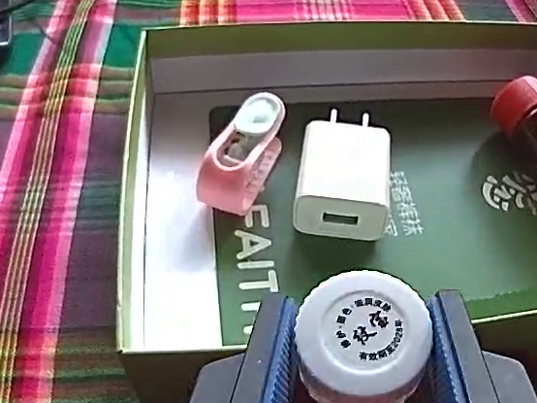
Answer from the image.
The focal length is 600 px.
Sliding the pink clip at pixel (x=242, y=158) straight sideways in the image until it meets the white-capped bottle at pixel (x=363, y=352), which direction would it travel: left or right?
Answer:
right
Would a gripper moving from the pink clip at pixel (x=242, y=158) to the white charger at pixel (x=344, y=178) need to go leftward in the frame?
Answer:
no
Towing the white-capped bottle at pixel (x=363, y=352) and the pink clip at pixel (x=242, y=158) away from the lens together, is the white-capped bottle at pixel (x=363, y=352) the trailing one?
Answer:
yes
If the camera may only move in a straight line, which of the pink clip at pixel (x=242, y=158) or the white-capped bottle at pixel (x=363, y=352) is the longer trip to bump?
Answer:
the pink clip
